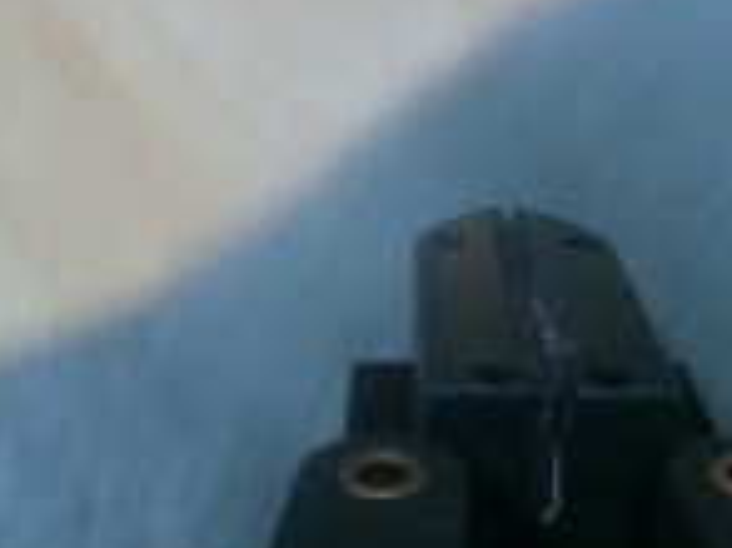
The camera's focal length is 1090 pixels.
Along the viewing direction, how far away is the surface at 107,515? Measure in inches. 5.5 inches.
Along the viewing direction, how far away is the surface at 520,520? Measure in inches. 3.2 inches.
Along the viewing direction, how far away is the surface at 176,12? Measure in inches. 7.0 inches.
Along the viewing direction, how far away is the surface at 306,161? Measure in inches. 6.4 inches.
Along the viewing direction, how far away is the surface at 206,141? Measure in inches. 6.5 inches.
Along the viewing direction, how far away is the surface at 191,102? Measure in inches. 6.7 inches.
